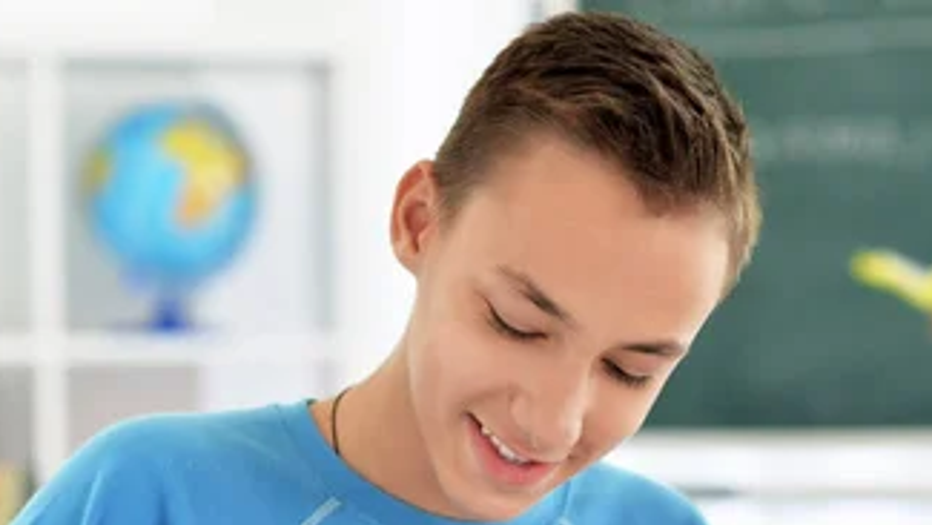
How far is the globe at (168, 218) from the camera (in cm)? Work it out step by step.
Edges: (168, 104), (168, 332)
True size ~ 24.5 cm
Size in the image = 332 - 104 = 228 px
Focal length ~ 3740 px
Depth = focal length * true size / size in the image = 3740 * 24.5 / 228 = 401.9 cm
